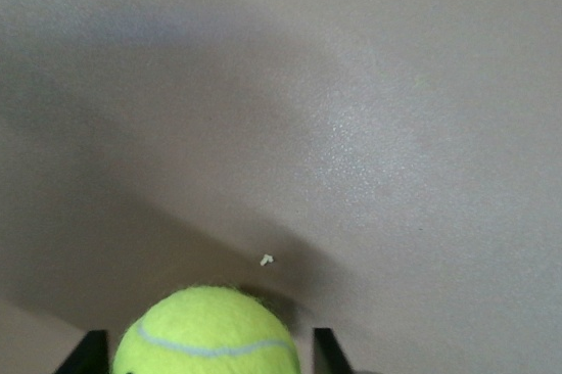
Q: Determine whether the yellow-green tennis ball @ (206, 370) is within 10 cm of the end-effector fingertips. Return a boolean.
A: True
